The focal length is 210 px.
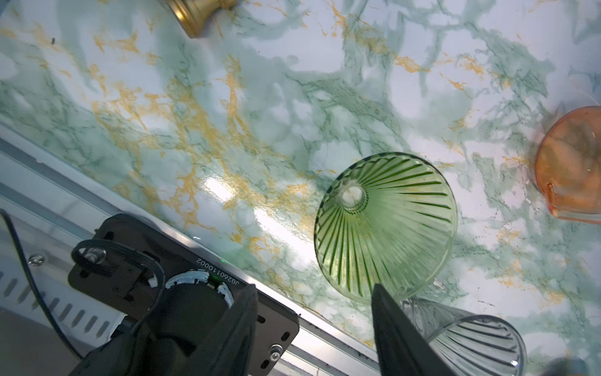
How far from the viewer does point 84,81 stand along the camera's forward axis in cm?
16.2

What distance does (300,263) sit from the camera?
0.705 feet

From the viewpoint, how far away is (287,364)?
0.755 ft

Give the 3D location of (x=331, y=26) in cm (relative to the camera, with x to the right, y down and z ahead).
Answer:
(1.5, -12.0, 18.4)

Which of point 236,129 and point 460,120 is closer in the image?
point 236,129

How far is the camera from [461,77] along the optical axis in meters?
0.209

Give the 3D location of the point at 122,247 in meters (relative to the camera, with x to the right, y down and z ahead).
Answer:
(-0.154, 0.055, 0.169)

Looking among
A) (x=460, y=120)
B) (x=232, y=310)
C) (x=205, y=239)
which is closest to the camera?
(x=232, y=310)

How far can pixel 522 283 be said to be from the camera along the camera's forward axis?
0.868 feet

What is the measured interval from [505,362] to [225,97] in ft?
1.021

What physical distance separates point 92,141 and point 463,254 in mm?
377

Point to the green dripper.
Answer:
(390, 221)

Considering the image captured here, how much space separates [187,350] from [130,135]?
164 mm

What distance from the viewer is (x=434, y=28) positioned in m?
0.198

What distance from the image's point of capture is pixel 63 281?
16.7 centimetres

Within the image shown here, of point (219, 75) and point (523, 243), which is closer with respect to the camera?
point (219, 75)

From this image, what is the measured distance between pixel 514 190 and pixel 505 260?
8.2cm

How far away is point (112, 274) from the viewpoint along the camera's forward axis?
170mm
